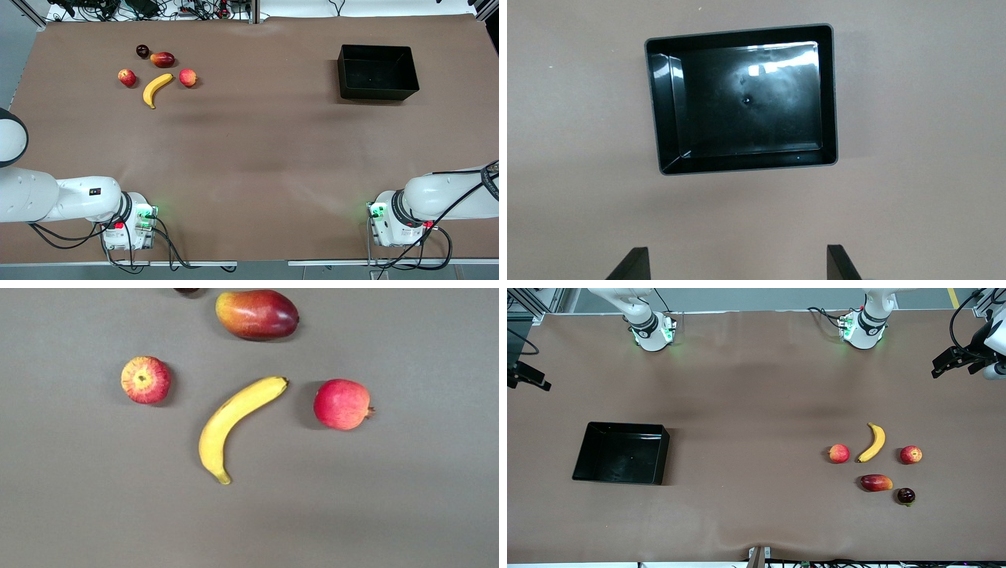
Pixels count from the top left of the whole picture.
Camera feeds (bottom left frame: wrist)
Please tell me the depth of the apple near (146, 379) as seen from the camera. Approximately 55.5 centimeters
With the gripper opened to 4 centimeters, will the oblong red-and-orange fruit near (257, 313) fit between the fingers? No
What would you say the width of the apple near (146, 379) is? Approximately 7.2 centimeters
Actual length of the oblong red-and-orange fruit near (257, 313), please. Approximately 11.8 centimeters
